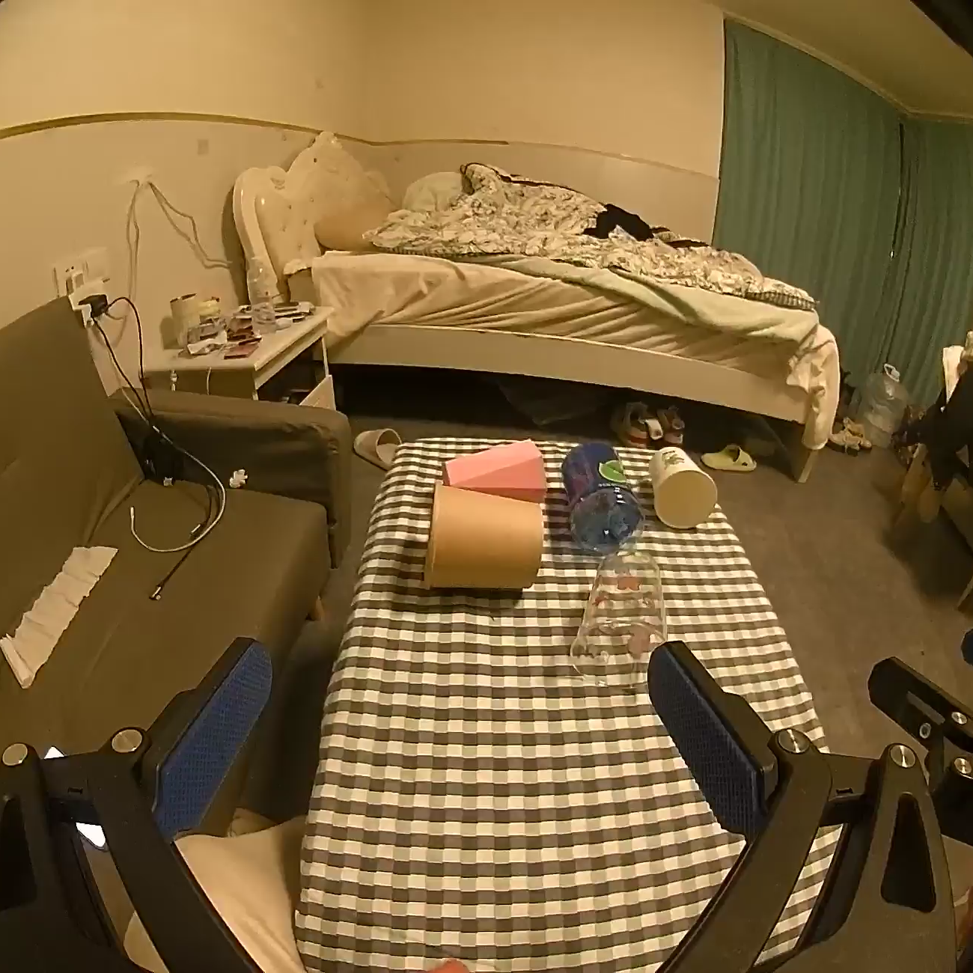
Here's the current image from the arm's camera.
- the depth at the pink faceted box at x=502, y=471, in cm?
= 45
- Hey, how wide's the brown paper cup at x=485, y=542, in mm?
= 86
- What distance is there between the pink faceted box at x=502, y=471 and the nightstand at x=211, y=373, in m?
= 0.84
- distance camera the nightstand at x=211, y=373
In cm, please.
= 93
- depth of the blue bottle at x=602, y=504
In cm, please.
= 41
